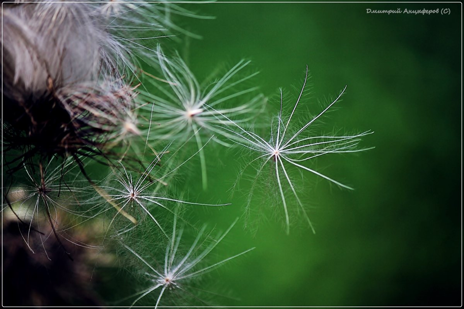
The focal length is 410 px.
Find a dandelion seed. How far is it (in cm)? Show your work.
Position in the image: (294, 149)
Edge pixels: (234, 141), (367, 149)
Size in the image = √((367 − 234)² + (149 − 141)²) = 133 px
True size ≈ 2.2 cm
Depth = focal length × true size ÷ size in the image = 410 × 2.2 ÷ 133 = 6.8 cm
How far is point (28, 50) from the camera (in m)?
0.052
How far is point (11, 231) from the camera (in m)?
0.072
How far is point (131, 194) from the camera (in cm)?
6.6
